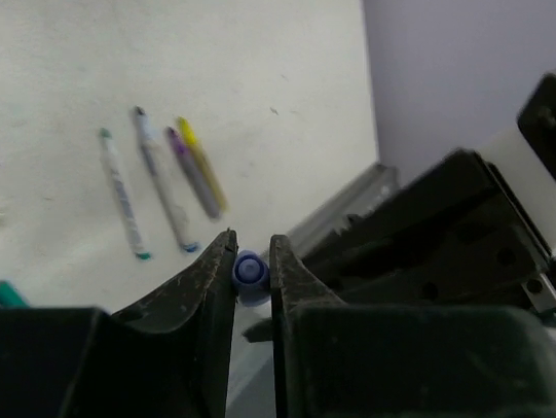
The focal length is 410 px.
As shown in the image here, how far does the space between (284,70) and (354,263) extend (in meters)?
0.351

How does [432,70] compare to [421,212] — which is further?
[432,70]

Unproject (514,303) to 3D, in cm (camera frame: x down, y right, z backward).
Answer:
(4.2, 10.5, -18.1)

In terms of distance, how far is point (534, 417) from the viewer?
30 millimetres

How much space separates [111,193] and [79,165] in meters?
0.034

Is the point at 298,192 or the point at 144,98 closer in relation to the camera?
the point at 144,98

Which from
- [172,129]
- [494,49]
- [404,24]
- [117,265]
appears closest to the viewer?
[117,265]

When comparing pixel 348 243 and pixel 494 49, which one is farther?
pixel 494 49

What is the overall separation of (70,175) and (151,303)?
244 mm

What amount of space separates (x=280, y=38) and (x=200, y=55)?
0.132 m

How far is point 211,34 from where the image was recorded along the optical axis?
15.08 inches

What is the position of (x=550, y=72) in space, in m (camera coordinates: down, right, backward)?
(-0.050, 0.100, -0.148)

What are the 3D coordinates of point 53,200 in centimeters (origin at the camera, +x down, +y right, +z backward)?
(-0.6, -15.9, -28.0)

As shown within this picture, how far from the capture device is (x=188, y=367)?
0.205 feet

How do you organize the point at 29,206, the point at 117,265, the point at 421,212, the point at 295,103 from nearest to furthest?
the point at 421,212 < the point at 29,206 < the point at 117,265 < the point at 295,103

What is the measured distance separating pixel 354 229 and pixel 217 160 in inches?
9.69

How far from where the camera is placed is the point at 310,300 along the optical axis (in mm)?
86

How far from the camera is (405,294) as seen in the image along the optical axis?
0.171 m

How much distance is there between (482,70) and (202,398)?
2.235 feet

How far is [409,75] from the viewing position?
2.223ft

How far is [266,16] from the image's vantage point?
0.446 m

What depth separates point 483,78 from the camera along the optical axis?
62.2cm

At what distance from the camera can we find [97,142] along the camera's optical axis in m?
0.302
